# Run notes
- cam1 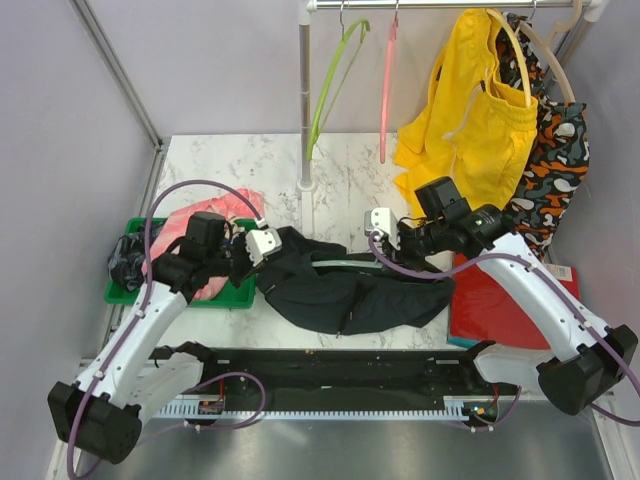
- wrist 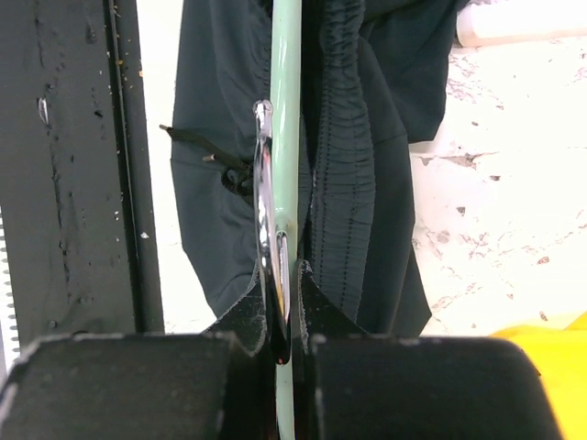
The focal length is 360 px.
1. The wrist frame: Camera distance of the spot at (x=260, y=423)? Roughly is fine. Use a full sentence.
The spot at (x=260, y=423) is at a depth of 61 mm.
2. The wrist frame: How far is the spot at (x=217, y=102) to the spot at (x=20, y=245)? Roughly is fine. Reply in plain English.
Straight-line distance, the spot at (x=217, y=102) to the spot at (x=20, y=245): 234 mm.
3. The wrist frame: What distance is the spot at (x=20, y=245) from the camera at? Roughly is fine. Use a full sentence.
The z-distance from the camera to the spot at (x=20, y=245) is 337 mm.
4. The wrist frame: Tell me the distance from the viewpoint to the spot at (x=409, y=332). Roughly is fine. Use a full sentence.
Seen from the camera, the spot at (x=409, y=332) lies at a depth of 332 mm.
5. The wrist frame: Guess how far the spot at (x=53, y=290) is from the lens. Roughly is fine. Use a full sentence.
The spot at (x=53, y=290) sits 341 mm from the camera.
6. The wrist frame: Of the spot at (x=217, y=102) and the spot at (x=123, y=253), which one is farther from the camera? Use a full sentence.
Measured from the camera, the farther of the spot at (x=123, y=253) and the spot at (x=217, y=102) is the spot at (x=123, y=253).
